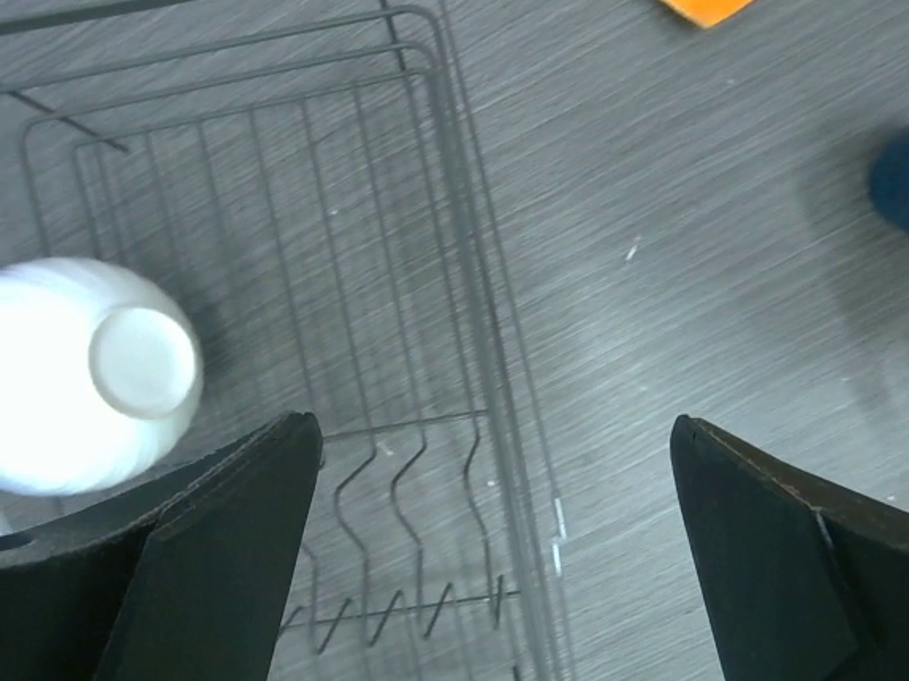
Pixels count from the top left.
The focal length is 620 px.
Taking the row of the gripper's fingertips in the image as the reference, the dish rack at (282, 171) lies above it.
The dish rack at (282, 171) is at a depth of 14.4 in.
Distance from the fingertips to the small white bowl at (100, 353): 8.3 in.
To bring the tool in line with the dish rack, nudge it left.
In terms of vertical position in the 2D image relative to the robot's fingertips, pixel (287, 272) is further up.
